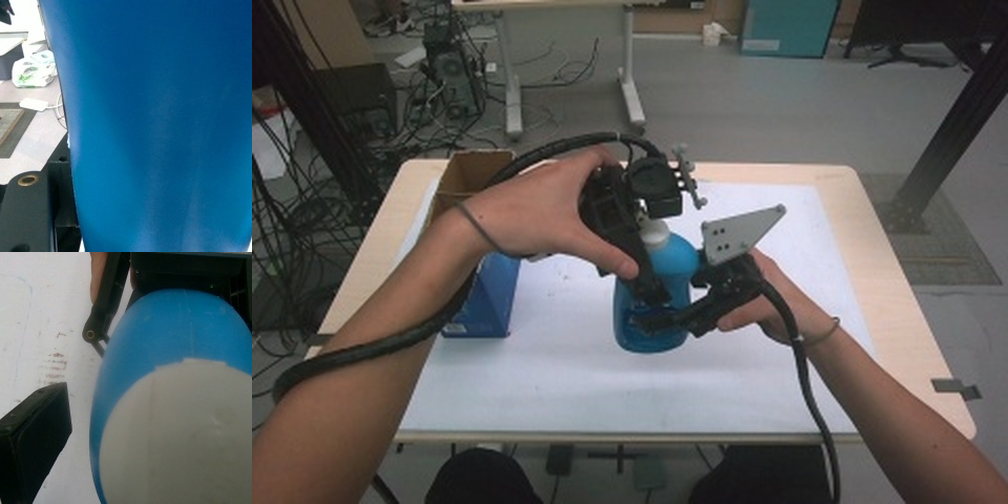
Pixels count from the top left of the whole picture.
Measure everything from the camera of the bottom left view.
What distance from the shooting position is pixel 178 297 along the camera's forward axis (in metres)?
0.07

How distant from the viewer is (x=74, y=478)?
0.35m

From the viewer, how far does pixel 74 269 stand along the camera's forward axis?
0.38 metres

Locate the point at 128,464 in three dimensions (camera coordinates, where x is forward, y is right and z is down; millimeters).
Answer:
(46, 1, 18)

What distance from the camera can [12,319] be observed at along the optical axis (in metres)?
0.38

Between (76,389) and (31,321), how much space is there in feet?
0.43

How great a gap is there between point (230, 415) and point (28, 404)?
8.1 centimetres

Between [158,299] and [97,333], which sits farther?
[97,333]

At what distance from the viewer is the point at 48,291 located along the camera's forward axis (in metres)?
0.38

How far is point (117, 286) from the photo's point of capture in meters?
0.11

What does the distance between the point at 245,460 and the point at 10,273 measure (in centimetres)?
44.7

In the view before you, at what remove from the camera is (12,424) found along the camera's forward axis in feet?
0.27

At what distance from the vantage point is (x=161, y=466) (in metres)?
0.04

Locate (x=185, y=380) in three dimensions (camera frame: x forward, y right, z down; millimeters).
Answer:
(45, 12, 1)

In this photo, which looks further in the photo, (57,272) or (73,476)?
(57,272)

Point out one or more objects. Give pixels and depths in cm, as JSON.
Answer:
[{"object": "white cap", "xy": [204, 436], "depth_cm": 4.3}]

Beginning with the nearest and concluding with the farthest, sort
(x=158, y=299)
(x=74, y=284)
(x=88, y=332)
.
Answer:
(x=158, y=299) → (x=88, y=332) → (x=74, y=284)

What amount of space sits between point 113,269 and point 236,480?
97mm
